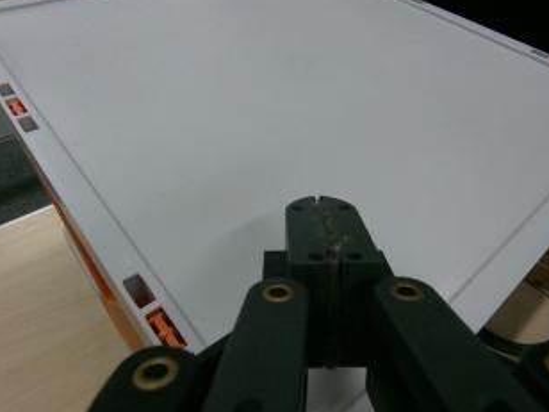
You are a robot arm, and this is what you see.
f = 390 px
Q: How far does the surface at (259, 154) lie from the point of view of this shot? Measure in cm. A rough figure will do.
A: The distance from the camera to the surface at (259, 154) is 14 cm.
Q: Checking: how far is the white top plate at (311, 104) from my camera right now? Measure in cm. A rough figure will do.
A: Seen from the camera, the white top plate at (311, 104) lies at a depth of 16 cm.
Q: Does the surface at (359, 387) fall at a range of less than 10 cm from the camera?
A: Yes.
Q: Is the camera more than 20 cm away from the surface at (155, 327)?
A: No.
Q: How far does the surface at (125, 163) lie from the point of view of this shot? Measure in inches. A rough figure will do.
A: The surface at (125, 163) sits 5 in from the camera.
